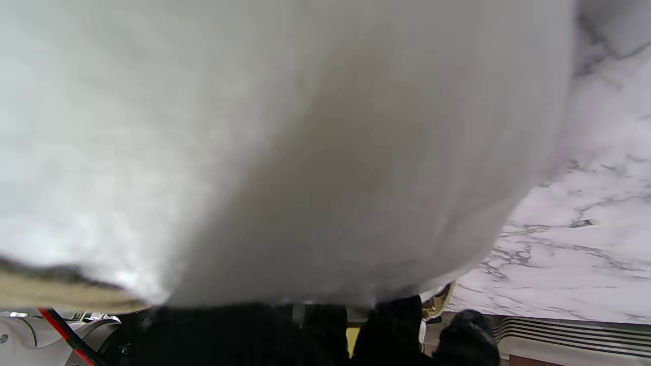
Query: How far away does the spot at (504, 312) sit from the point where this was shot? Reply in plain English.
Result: Seen from the camera, the spot at (504, 312) lies at a depth of 417 mm.
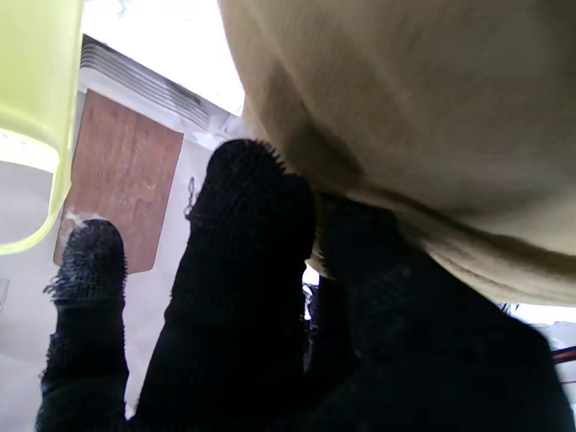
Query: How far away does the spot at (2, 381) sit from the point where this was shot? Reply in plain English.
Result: Seen from the camera, the spot at (2, 381) lies at a depth of 347 mm.
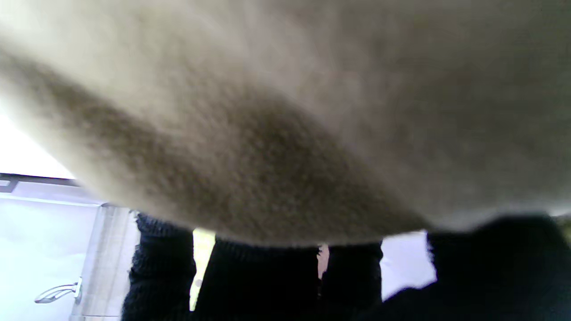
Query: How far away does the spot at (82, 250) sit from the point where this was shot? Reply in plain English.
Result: Seen from the camera, the spot at (82, 250) lies at a depth of 444 mm.
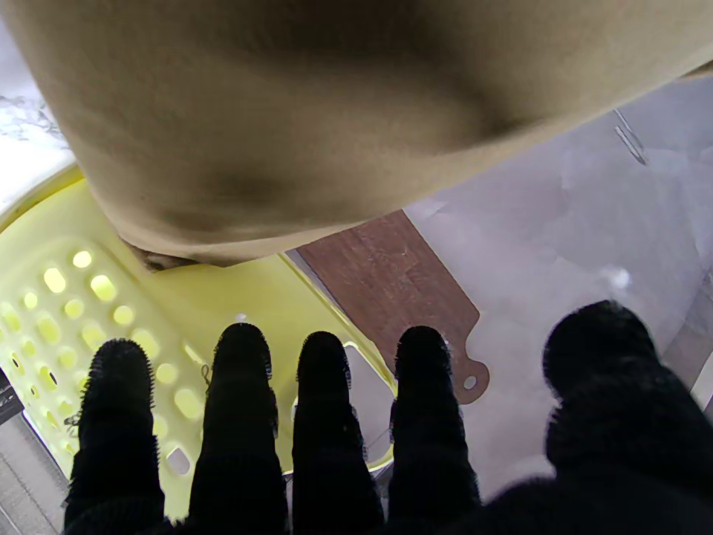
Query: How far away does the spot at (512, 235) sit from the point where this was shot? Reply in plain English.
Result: Seen from the camera, the spot at (512, 235) lies at a depth of 625 mm.
